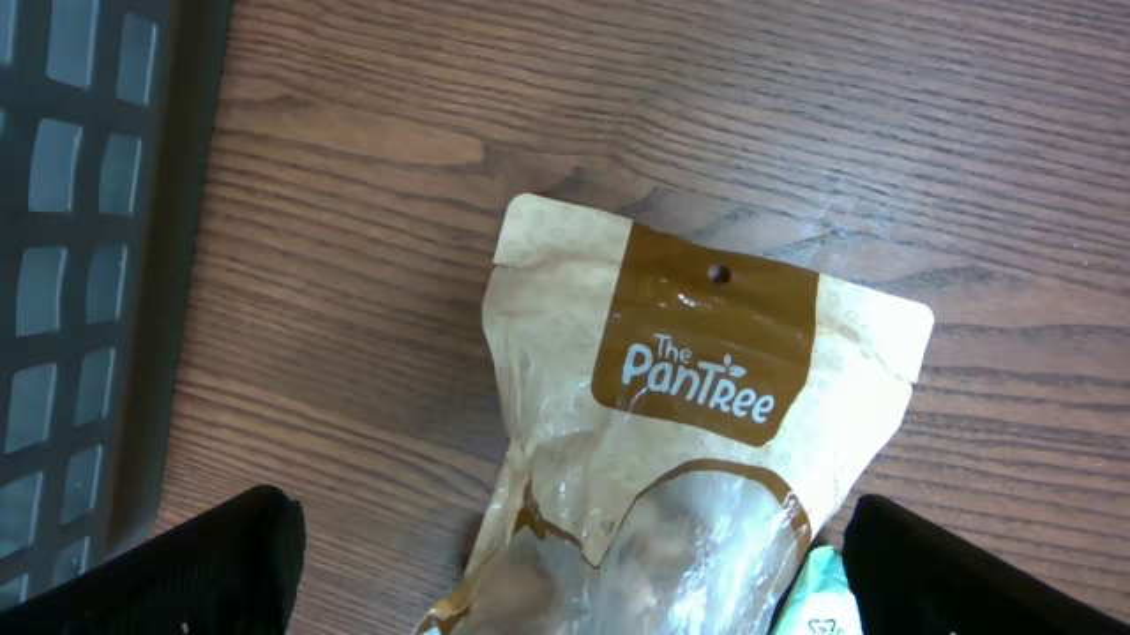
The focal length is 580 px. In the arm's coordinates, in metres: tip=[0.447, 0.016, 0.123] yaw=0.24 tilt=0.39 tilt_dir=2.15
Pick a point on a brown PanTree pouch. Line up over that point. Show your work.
Brown PanTree pouch: at (708, 367)
Going straight down, the gripper lands at: (601, 401)
Offset right in the picture: about 0.033 m
Offset up in the picture: about 0.010 m
Picture right, in the arm's axes = (cos(yaw), sin(yaw)) = (cos(0.24), sin(0.24)) = (0.971, 0.238)
Picture up, in the arm's axes = (-sin(yaw), cos(yaw)) = (-0.238, 0.971)
Move = offset right * picture right + offset up * picture up = 0.033 * (0.971, 0.238) + 0.010 * (-0.238, 0.971) = (0.030, 0.018) m
Goal = tip + move = (0.447, 0.016) + (0.030, 0.018) = (0.477, 0.034) m
Length of the move = sqrt(0.030^2 + 0.018^2) = 0.035 m
Lined up to begin with (within 0.02 m)? 0.035 >= 0.02, so no
